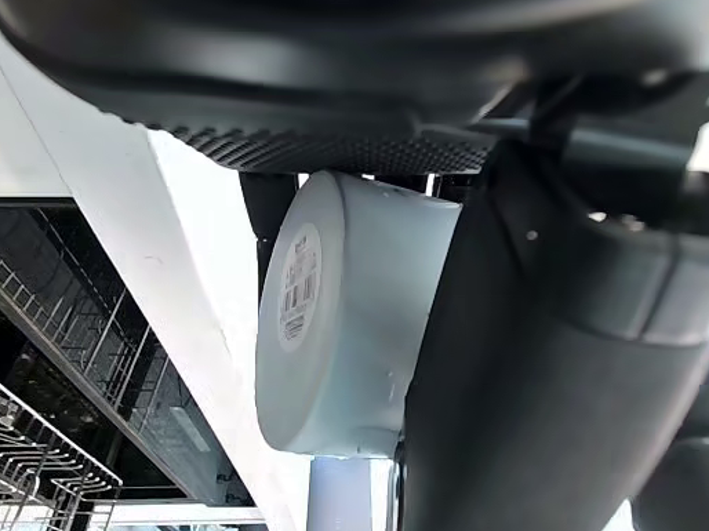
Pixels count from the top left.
Q1. What depth does the camera see the surface at 119,170 at? In centimeters, please. Return JSON.
A1. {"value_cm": 16.1}

Q2. Can you tell how far the surface at 100,457 is from the camera? In centimeters, please. Return JSON.
A2. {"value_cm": 50.8}

Q3. Distance of the surface at 35,476 relative to the surface at 100,457? In centimeters, please. Return JSON.
A3. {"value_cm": 10.3}

Q4. Depth to the surface at 288,395, please. In centimeters, please. Return JSON.
A4. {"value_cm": 8.7}

Q5. Checking: how far is the surface at 54,498 from my camera right now? In centimeters, please. Return JSON.
A5. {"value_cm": 58.0}

